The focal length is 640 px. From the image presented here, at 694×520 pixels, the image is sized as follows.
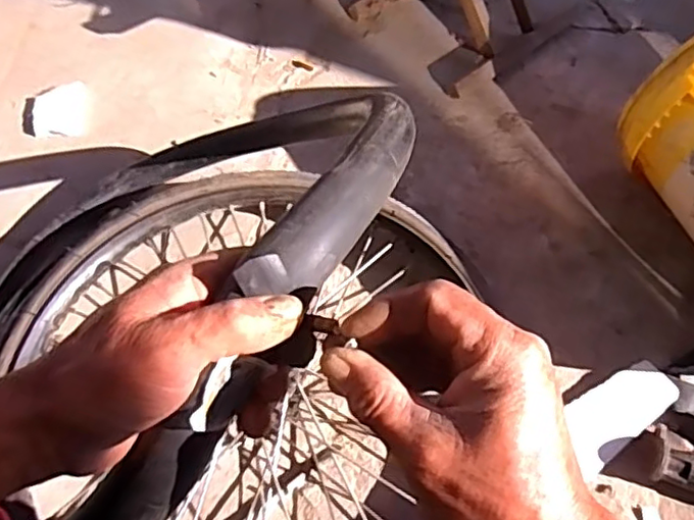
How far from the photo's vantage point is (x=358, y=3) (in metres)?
1.109

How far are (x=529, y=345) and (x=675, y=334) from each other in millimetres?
622

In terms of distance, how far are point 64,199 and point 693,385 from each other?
33.63 inches

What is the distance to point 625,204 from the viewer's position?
88.2cm

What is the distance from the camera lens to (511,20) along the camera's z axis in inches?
43.57

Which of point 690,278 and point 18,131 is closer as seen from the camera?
point 690,278

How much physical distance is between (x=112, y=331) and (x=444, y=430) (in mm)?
144

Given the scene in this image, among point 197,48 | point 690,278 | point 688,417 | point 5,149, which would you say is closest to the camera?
point 688,417

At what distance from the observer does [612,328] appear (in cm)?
78.0

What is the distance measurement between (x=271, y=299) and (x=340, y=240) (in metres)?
0.052

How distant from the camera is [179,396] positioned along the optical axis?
0.937ft

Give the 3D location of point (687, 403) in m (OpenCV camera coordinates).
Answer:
(0.401, 0.168, 0.721)

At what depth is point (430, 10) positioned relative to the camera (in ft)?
3.785

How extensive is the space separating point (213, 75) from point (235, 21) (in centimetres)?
15.0

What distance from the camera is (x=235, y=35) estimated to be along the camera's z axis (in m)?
1.109

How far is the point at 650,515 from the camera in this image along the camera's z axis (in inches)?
26.77

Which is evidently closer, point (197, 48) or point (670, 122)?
point (670, 122)

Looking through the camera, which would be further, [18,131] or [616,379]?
[18,131]

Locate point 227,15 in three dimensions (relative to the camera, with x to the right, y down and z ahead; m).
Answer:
(-0.207, -0.433, 1.134)

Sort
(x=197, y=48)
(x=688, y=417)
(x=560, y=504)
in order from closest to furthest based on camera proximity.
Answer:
(x=560, y=504) < (x=688, y=417) < (x=197, y=48)

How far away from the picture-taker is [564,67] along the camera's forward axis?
1.041 metres

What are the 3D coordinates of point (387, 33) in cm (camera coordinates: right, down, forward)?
(7.5, -40.5, 111.5)

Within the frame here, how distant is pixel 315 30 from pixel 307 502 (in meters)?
0.789
